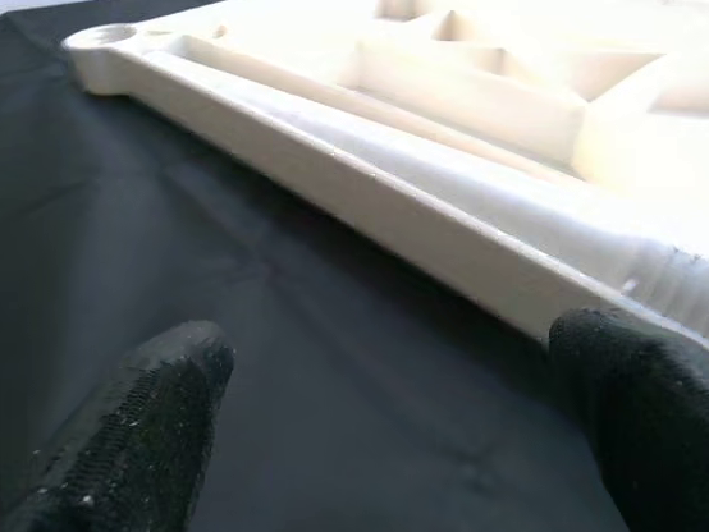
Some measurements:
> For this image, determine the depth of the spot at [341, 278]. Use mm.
230 millimetres.
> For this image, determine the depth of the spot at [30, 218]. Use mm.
270 millimetres.
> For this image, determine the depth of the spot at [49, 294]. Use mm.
226 millimetres.
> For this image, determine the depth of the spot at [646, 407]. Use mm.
70 millimetres.
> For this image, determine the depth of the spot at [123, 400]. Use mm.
67 millimetres.
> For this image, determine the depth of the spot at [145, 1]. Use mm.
579 millimetres.
